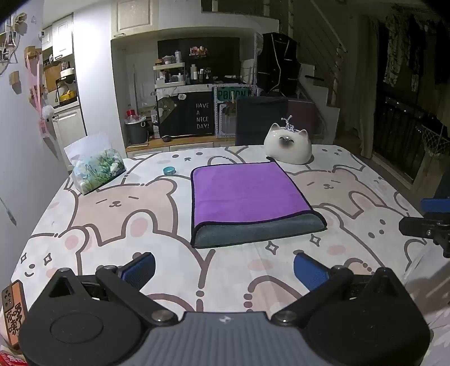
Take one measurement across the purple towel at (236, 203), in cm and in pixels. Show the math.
Physical span ≈ 30.0 cm
Opposite edges: (191, 208), (305, 197)
Span in the image = √((305 − 191)² + (208 − 197)²) = 115 px
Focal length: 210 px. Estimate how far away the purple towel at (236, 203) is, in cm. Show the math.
Distance from the camera = focal length × physical span ÷ span in the image = 210 × 30.0 ÷ 115 = 54.8 cm
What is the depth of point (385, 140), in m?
2.323
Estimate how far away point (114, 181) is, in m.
0.615
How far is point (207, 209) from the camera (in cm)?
49.7
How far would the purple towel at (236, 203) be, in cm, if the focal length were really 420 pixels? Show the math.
Distance from the camera = focal length × physical span ÷ span in the image = 420 × 30.0 ÷ 115 = 109.6 cm
